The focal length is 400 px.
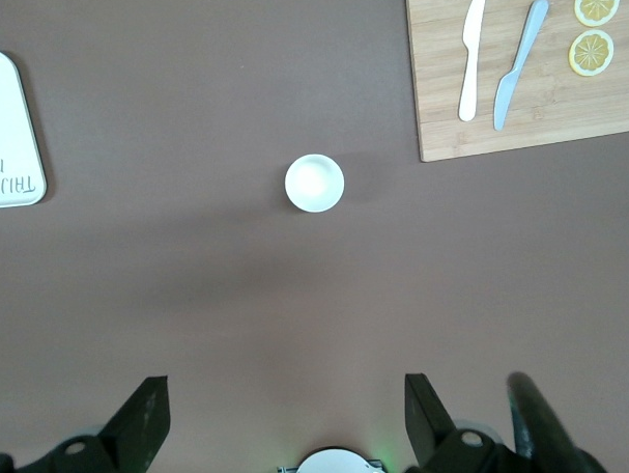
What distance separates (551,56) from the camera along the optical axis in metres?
0.554

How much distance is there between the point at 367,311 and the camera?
654 millimetres

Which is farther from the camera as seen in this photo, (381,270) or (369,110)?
(381,270)

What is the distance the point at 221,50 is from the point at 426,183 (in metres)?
0.354

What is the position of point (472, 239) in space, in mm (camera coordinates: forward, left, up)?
(625, -245, -4)

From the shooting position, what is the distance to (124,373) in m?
0.683

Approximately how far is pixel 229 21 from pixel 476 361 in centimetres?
65.4

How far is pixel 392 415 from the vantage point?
0.700 metres

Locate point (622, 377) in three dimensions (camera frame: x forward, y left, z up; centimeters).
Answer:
(68.1, -52.5, -24.0)

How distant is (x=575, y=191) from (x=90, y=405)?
2.872 ft

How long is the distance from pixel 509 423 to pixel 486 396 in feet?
0.236

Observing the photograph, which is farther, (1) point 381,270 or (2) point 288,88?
(1) point 381,270

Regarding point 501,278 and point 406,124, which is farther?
point 501,278

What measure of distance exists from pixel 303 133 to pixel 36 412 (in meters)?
0.671

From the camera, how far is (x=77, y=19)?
552 mm

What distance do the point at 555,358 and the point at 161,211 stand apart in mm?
691

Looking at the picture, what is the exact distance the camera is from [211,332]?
66.4cm

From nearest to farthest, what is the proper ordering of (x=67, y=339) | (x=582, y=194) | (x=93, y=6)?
(x=93, y=6) → (x=582, y=194) → (x=67, y=339)

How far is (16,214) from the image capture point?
0.617 m

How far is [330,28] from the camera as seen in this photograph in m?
0.555

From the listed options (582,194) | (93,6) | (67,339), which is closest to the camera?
(93,6)

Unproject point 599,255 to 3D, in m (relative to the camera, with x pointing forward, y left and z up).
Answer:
(0.630, -0.451, -0.030)

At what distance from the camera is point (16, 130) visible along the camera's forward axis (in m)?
0.584
